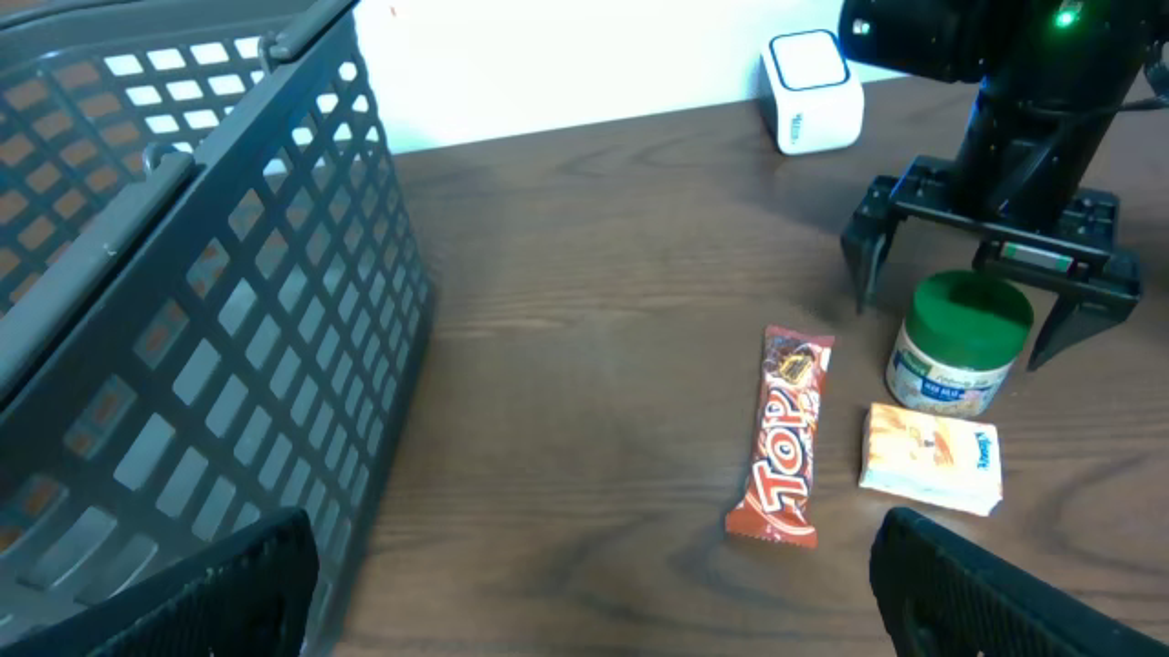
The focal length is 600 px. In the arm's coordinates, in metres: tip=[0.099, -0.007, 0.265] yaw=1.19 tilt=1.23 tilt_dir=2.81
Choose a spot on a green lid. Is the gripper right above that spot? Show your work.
Green lid: at (972, 318)
Where the gripper would land: below the picture
Gap right in the picture ≈ 0.210 m
Gap up in the picture ≈ 0.213 m
Picture right, in the arm's axes = (cos(yaw), sin(yaw)) = (cos(1.19), sin(1.19)) = (0.372, 0.928)
Picture up, in the arm's axes = (-sin(yaw), cos(yaw)) = (-0.928, 0.372)
Move = gap right × picture right + gap up × picture up = 0.210 × (0.372, 0.928) + 0.213 × (-0.928, 0.372) = (-0.120, 0.274) m
Target = tip + move = (0.099, -0.007) + (-0.120, 0.274) = (-0.021, 0.267) m
Distance to move = √((-0.120)² + 0.274²) = 0.299 m
Lined up (within 0.02 m)? 0.299 ≥ 0.02, so no
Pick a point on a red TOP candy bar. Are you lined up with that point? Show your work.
Red TOP candy bar: at (764, 519)
Where the gripper would land: below the picture
Gap right in the picture ≈ 0.074 m
Gap up in the picture ≈ 0.127 m
Picture right, in the arm's axes = (cos(yaw), sin(yaw)) = (cos(1.19), sin(1.19)) = (0.372, 0.928)
Picture up, in the arm's axes = (-sin(yaw), cos(yaw)) = (-0.928, 0.372)
Move = gap right × picture right + gap up × picture up = 0.074 × (0.372, 0.928) + 0.127 × (-0.928, 0.372) = (-0.090, 0.116) m
Target = tip + move = (0.099, -0.007) + (-0.090, 0.116) = (0.009, 0.109) m
Distance to move = √((-0.090)² + 0.116²) = 0.147 m
Lined up (within 0.02 m)? 0.147 ≥ 0.02, so no
